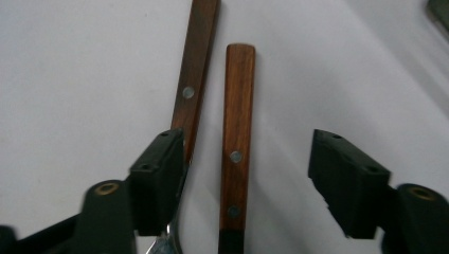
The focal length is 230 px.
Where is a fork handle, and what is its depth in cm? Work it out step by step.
Pixel: (195, 79)
Endpoints: (179, 78), (203, 82)
Span in pixels = √((203 - 179)² + (82 - 78)²) = 24 px
True span ≈ 1.3 cm
Distance from the camera = focal length × true span / span in pixels = 230 × 1.3 / 24 = 12.5 cm
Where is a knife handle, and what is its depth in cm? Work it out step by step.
Pixel: (237, 131)
Endpoints: (222, 148), (249, 149)
Span in pixels = √((249 - 222)² + (149 - 148)²) = 27 px
True span ≈ 1.4 cm
Distance from the camera = focal length × true span / span in pixels = 230 × 1.4 / 27 = 11.9 cm
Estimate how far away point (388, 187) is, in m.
0.06
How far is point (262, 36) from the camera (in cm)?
13.5
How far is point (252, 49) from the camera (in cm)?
12.3
